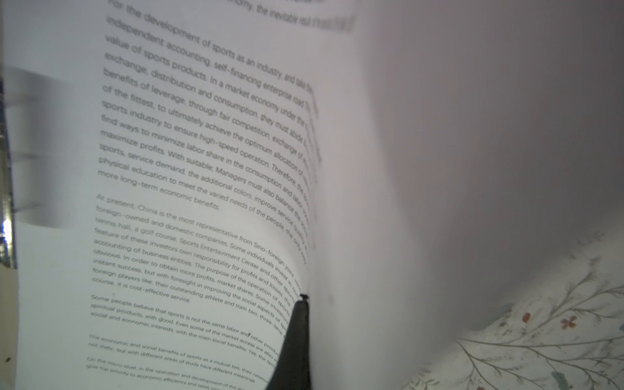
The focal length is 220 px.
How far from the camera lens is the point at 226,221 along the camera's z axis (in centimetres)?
12.1

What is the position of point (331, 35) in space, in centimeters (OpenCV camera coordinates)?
(0.9, -6.3, 9.5)

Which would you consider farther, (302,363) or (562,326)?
(562,326)

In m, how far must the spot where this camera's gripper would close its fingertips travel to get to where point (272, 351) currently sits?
0.079

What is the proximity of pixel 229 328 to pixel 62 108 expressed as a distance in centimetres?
14.0

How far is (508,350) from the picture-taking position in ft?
0.536

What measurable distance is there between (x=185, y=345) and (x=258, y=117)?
14.9cm

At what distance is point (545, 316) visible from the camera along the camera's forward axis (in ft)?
0.506

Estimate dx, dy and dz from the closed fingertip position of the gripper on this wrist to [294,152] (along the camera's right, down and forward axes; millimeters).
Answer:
(-7, -68, 17)

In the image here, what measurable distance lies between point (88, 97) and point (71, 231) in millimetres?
68

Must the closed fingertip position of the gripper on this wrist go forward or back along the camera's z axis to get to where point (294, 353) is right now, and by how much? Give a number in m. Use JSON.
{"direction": "back", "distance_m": 0.030}

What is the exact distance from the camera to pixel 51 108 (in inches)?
3.73

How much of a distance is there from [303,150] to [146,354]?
167 millimetres

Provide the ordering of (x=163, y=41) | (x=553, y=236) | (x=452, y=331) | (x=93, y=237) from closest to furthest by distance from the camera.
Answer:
(x=163, y=41), (x=93, y=237), (x=553, y=236), (x=452, y=331)

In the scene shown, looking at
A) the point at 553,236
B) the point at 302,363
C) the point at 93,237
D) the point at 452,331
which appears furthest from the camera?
the point at 452,331

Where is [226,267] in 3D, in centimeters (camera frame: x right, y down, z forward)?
(-5.0, 4.3, 13.0)

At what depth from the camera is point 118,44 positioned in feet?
0.296

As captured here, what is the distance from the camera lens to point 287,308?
13.9cm

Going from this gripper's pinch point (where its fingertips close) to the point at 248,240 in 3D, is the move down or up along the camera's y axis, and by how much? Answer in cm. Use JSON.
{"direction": "up", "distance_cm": 2.3}

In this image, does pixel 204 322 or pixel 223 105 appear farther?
pixel 204 322

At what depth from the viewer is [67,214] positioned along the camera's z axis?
0.363 ft

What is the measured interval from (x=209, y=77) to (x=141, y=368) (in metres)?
0.185

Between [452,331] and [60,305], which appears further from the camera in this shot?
[452,331]

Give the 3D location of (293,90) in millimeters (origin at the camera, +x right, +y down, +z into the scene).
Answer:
(-8, -43, 102)

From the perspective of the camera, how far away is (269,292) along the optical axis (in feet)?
0.448

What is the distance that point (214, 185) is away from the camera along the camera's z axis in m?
0.114

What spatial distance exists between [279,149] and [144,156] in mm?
66
